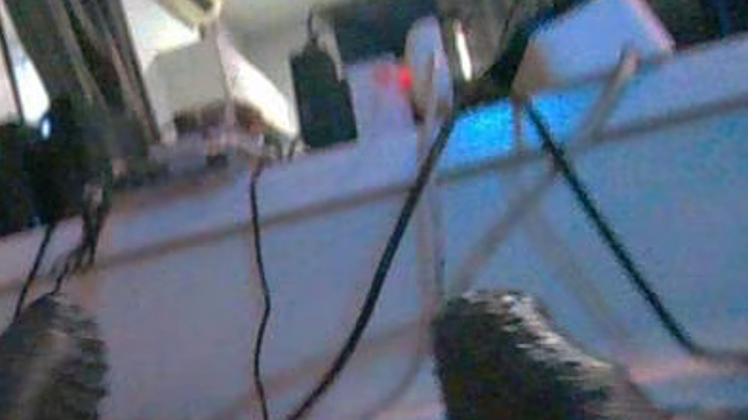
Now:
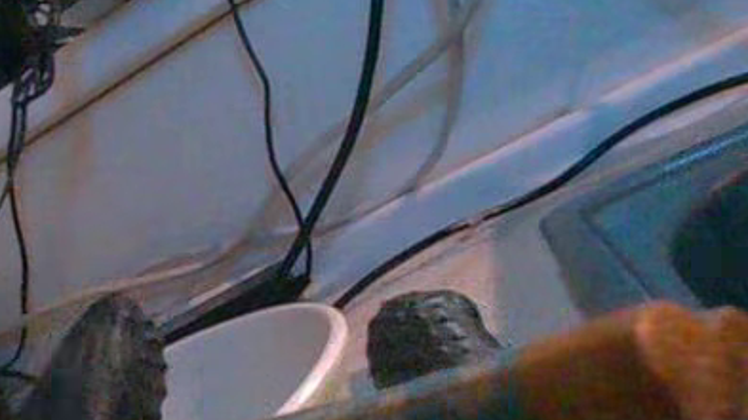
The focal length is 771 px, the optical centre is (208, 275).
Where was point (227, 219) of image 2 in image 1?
[202, 400]
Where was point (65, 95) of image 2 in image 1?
hidden
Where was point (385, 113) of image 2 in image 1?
[361, 350]
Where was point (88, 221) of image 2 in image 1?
hidden
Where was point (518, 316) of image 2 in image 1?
out of view
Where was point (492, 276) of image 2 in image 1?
out of view
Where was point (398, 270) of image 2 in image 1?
out of view
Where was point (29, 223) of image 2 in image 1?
hidden
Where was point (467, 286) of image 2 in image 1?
out of view
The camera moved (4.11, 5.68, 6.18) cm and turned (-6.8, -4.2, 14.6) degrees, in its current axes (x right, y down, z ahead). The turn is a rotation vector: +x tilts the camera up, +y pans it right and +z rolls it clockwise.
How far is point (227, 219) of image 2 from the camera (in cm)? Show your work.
Same point in image 1: (202, 400)
Lens distortion: small
Corrected for the turn = (202, 400) rotated by (6.8, 4.2, -14.6) degrees = (278, 299)
Shift in y = 299 - 219 = 80 px
Pixels from centre = 299 - 275 = 24 px
Depth = (focal length * move down - pixels from centre * move ahead) / shift = (771 * 5.68 - 24 * 6.18) / 80 = (4379.28 - 148.32) / 80 = 4230.96 / 80 = 52.9 cm
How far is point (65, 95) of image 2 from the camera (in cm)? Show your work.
Same point in image 1: hidden, so can't triangulate
Depth ~ 53.3 cm
